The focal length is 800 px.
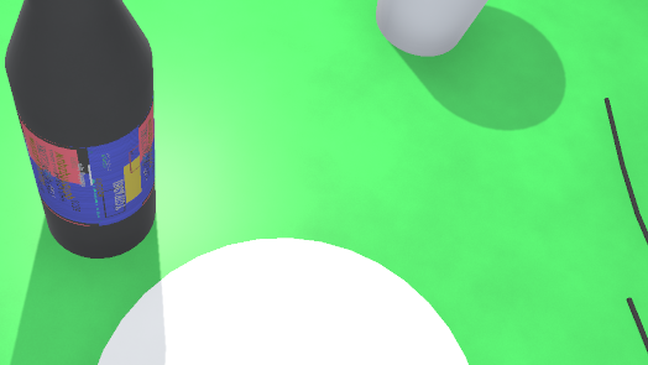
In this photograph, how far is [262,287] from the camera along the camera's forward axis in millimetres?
440

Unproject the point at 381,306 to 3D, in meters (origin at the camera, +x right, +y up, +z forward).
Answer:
(0.032, -0.068, 0.444)

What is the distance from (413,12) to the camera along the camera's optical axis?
516mm

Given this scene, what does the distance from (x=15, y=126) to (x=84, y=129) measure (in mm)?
164

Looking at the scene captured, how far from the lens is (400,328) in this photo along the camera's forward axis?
440mm

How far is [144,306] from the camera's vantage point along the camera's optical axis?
41.8 cm

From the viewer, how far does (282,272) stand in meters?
0.444

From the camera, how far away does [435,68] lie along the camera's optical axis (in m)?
0.552

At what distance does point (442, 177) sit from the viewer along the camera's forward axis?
50.8 cm

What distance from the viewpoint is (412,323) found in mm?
441

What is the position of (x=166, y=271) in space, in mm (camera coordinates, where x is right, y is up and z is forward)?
(-87, -49, 446)

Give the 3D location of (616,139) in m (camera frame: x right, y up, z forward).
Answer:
(0.199, 0.029, 0.543)

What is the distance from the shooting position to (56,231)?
0.431 meters
